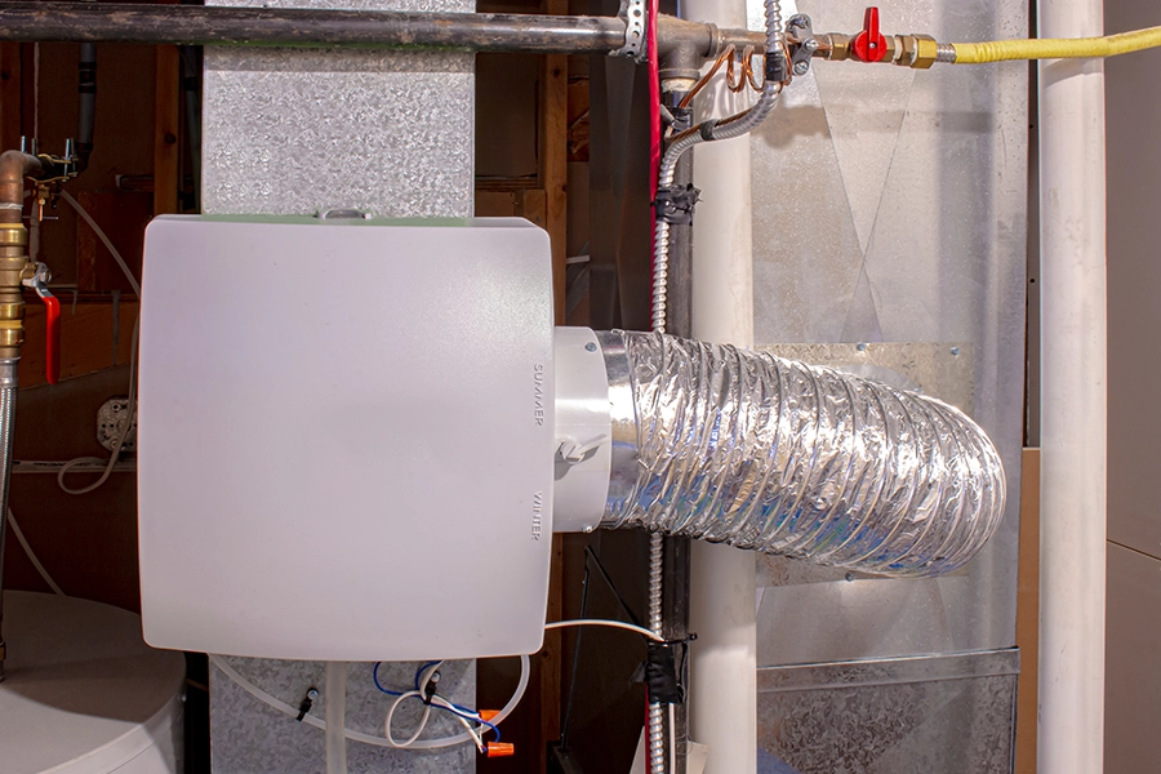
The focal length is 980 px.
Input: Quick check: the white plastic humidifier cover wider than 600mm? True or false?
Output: False.
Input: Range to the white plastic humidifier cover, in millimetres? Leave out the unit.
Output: 729
